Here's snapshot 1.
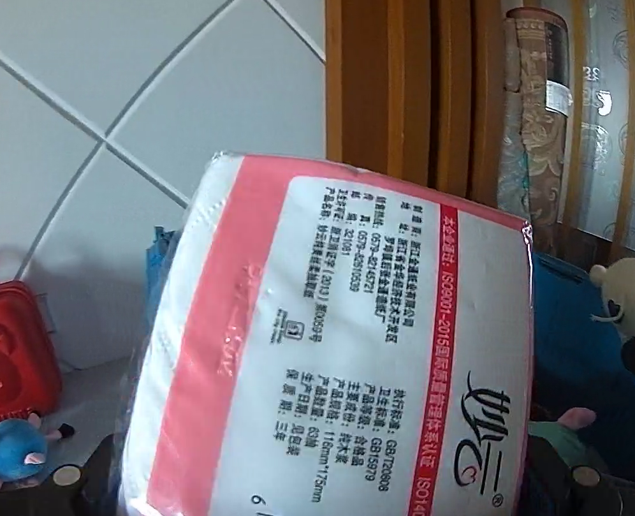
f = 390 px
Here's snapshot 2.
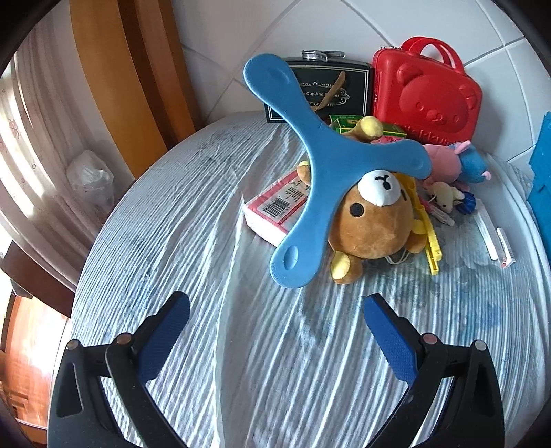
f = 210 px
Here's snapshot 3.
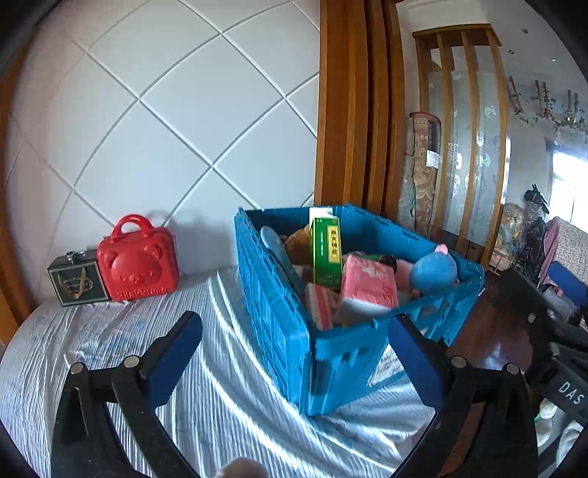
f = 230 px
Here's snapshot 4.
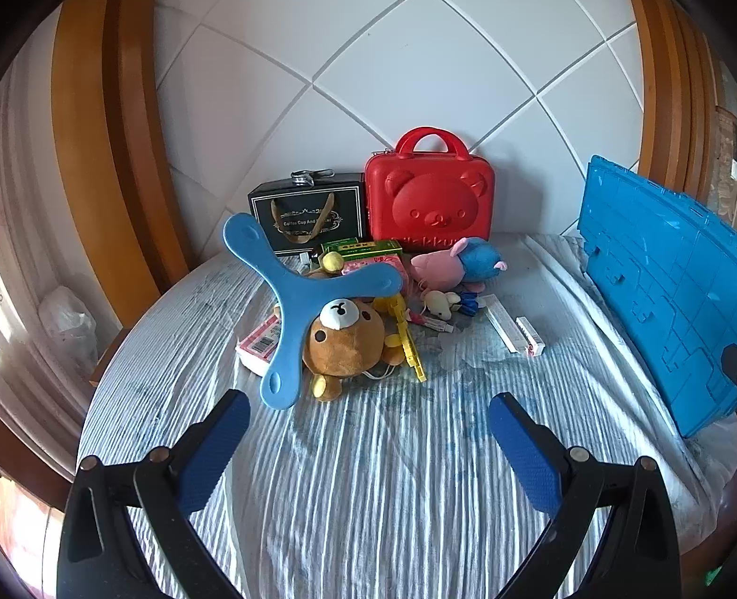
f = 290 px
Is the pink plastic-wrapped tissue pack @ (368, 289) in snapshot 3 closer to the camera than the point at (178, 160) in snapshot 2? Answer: Yes
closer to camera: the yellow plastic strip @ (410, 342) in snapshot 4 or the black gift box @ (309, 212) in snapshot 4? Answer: The yellow plastic strip
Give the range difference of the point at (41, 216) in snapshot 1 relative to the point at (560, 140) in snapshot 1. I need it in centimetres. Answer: -41.7 cm
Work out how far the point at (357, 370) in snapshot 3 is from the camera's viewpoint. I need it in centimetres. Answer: 30.3 cm
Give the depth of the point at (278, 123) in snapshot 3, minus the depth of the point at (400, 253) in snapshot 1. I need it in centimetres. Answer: 75.0 cm
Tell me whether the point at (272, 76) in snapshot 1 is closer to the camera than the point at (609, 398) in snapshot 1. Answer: No
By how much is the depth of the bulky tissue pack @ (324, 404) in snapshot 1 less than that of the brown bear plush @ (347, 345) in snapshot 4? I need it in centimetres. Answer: 28.3 cm
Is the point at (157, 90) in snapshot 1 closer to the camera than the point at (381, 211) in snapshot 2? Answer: No
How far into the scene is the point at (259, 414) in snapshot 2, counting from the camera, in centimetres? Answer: 16.0 cm
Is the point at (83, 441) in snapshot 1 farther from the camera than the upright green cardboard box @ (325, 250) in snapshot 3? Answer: Yes
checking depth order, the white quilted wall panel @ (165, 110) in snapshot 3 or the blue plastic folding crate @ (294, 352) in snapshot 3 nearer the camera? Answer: The blue plastic folding crate
